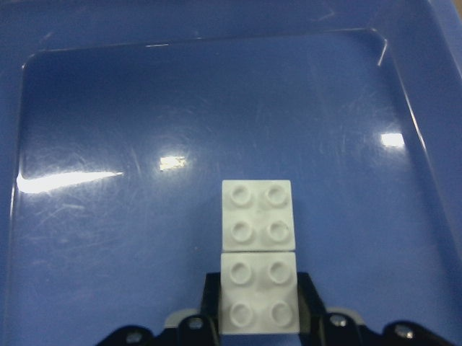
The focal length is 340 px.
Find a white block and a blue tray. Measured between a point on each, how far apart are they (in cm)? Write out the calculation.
White block: pixel (257, 220), depth ≈ 14.9 cm
Blue tray: pixel (141, 104), depth ≈ 18.7 cm
Difference across the image ≈ 8.6 cm
Depth difference = 18.7 − 14.9 = 3.8 cm
Total distance = √(difference across the image² + depth difference²) = √(8.6² + 3.8²) = 9.4 cm
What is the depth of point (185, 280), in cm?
15.9
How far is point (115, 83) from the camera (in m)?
0.190
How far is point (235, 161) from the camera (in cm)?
18.0
